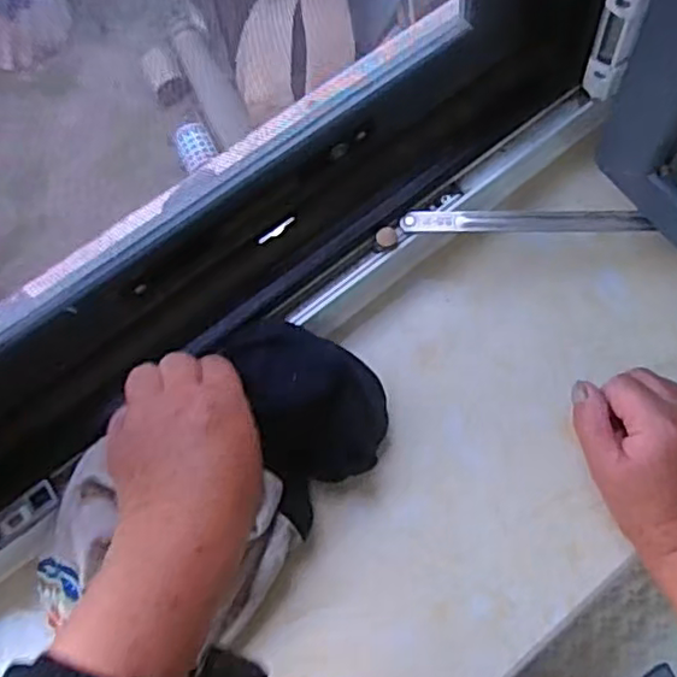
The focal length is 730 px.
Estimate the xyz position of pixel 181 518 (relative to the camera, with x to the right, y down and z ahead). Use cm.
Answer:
(-7.1, 8.2, 36.3)

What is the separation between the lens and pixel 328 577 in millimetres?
465

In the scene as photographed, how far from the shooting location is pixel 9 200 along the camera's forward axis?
165.2cm

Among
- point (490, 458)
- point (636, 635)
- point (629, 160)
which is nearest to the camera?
point (629, 160)

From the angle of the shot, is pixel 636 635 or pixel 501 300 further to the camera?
pixel 636 635

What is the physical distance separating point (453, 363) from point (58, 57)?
1701 millimetres

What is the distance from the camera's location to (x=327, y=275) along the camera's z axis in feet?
1.62

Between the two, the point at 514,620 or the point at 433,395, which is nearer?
the point at 514,620

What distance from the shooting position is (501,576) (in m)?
0.45

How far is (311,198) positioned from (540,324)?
17.9cm

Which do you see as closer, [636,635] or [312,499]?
[312,499]

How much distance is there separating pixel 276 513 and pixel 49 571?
0.13 metres

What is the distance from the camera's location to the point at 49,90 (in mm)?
1865

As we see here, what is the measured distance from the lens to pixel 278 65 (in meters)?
1.40

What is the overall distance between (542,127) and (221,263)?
0.25 m

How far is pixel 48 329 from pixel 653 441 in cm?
35.3

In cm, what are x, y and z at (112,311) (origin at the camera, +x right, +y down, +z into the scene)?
(-13.5, -1.9, 45.9)

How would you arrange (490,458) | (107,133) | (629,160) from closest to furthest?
(629,160) → (490,458) → (107,133)

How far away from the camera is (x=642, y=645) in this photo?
21.87 inches

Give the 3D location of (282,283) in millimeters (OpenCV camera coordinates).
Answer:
(-35, -38, 485)

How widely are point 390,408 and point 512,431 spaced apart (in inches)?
3.19

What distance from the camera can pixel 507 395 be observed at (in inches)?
18.97

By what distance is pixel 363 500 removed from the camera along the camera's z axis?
47.5 cm
